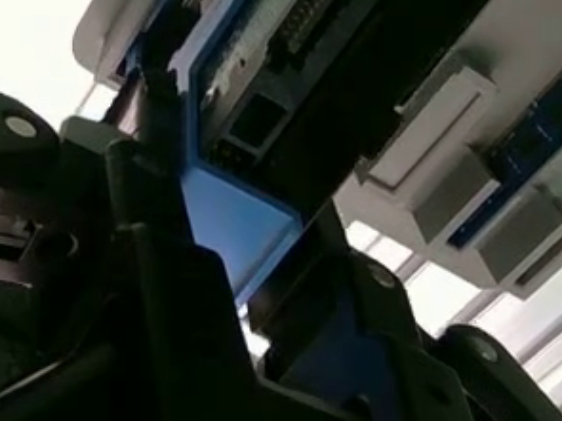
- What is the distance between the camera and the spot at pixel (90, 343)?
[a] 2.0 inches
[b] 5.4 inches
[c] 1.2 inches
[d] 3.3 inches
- [d] 3.3 inches
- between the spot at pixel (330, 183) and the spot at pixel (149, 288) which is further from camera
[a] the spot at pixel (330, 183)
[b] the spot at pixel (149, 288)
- [a] the spot at pixel (330, 183)
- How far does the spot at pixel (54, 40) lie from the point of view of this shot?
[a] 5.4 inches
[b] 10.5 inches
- [b] 10.5 inches
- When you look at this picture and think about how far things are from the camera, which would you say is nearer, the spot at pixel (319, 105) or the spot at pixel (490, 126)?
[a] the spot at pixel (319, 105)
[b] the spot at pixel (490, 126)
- [a] the spot at pixel (319, 105)
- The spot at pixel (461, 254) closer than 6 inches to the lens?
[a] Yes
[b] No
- [b] No
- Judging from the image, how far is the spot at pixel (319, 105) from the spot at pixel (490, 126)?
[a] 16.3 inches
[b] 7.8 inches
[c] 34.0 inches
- [b] 7.8 inches
